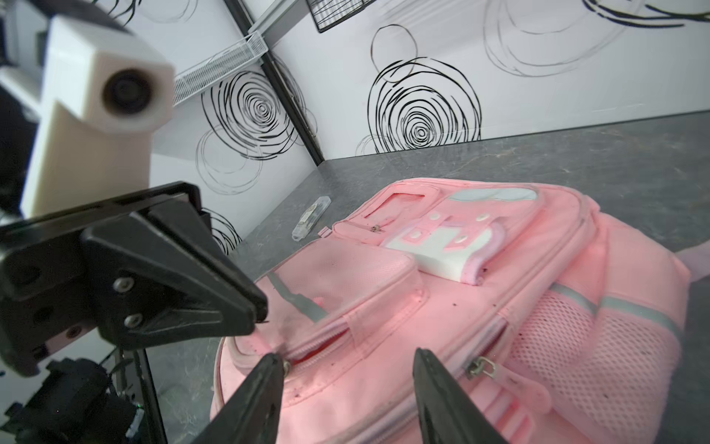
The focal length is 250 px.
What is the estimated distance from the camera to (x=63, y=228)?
4.07 inches

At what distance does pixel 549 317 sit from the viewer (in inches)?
6.74

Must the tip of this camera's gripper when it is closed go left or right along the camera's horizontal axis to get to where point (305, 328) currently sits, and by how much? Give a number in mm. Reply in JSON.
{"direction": "left", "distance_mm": 25}

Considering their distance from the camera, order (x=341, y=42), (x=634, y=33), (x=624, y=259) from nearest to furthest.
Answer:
(x=624, y=259)
(x=634, y=33)
(x=341, y=42)

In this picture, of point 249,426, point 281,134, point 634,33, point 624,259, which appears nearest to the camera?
point 249,426

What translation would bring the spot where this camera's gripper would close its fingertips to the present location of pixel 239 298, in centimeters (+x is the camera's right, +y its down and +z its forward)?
(-4.8, -1.7, 1.9)

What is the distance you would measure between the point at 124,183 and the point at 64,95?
5.2 centimetres

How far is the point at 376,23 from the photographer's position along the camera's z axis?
56.4 centimetres

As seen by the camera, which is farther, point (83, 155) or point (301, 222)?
point (301, 222)

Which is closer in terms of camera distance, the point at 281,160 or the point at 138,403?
the point at 138,403

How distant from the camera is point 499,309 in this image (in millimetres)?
164

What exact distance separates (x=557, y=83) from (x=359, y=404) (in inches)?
22.61

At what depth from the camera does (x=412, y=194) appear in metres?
0.36

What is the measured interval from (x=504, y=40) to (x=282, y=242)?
1.945 feet

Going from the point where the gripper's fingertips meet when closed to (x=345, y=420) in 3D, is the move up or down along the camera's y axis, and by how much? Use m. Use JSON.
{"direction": "down", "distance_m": 0.050}

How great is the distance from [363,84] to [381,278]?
0.64 meters

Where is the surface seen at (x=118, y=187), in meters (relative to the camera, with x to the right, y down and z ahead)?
(-0.123, -0.017, 0.133)

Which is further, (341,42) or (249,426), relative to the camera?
(341,42)

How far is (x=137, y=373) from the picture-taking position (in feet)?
1.56

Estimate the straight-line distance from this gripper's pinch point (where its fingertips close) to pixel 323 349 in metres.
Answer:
0.07

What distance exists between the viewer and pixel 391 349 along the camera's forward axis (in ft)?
0.52

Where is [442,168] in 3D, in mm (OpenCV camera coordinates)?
(199, -102, 519)

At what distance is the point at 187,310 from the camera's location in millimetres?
128

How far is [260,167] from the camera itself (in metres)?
0.83

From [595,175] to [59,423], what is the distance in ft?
2.46

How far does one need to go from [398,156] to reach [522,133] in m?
0.27

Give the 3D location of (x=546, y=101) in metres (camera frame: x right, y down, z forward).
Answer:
(0.374, -0.208, 0.463)
